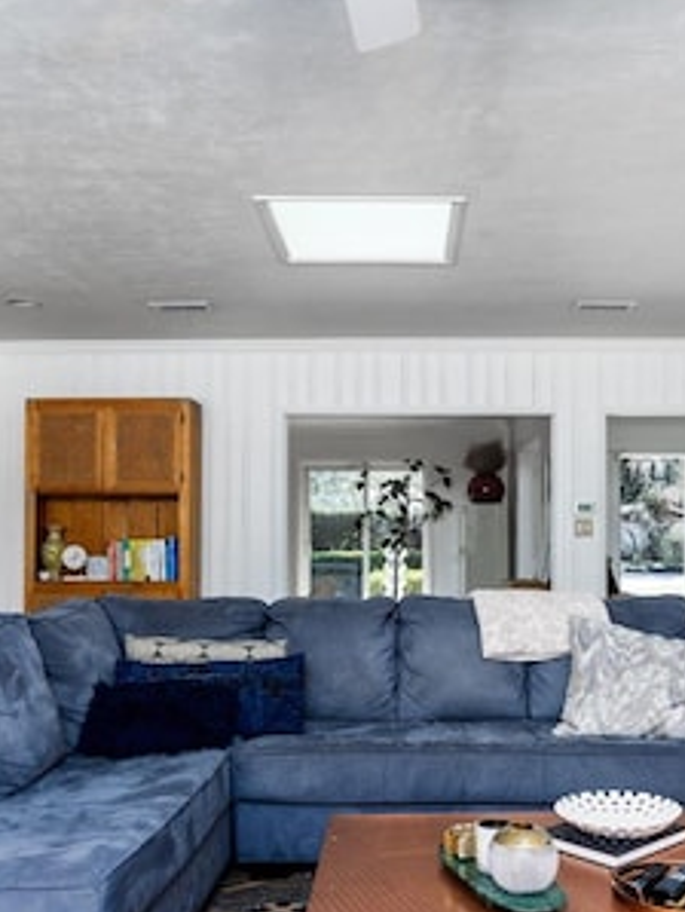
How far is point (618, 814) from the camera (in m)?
2.365
